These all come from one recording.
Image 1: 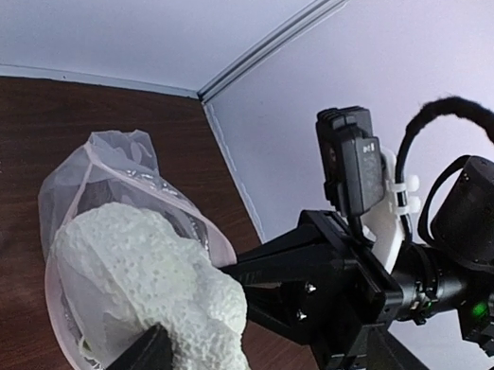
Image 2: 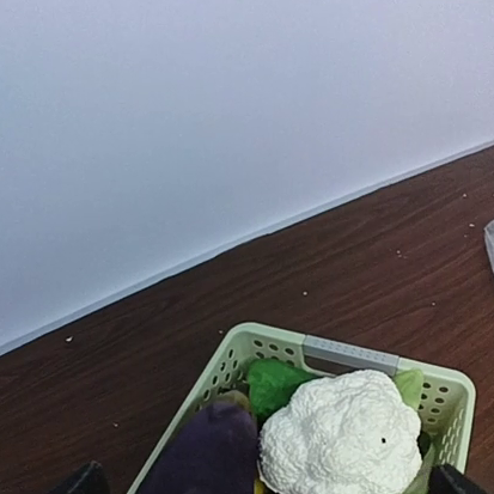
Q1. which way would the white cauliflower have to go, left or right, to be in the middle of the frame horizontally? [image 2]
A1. Left.

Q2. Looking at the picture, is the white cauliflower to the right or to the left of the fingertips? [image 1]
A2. Left.

